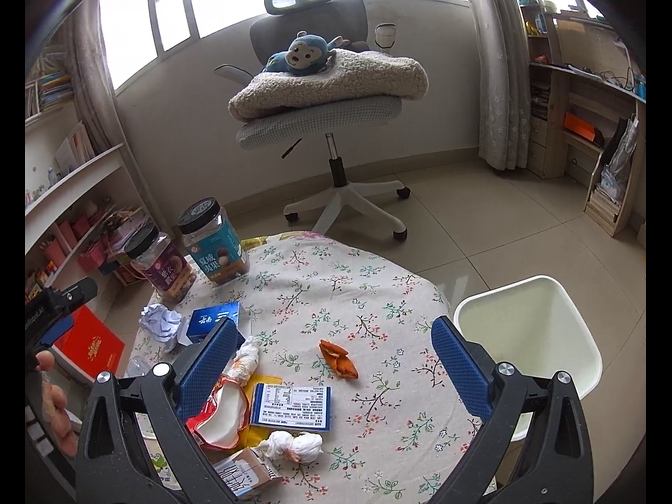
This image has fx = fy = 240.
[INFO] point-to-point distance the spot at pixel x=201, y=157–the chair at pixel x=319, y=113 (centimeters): 88.4
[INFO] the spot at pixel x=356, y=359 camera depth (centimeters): 30.2
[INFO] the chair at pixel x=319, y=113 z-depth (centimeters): 53.1
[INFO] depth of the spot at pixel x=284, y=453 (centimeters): 18.6
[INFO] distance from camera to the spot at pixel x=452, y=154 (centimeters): 123.6
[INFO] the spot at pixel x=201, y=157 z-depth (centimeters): 107.0
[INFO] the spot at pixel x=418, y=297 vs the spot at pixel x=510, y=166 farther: spot at pixel x=510, y=166
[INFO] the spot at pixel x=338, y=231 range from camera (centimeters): 104.8
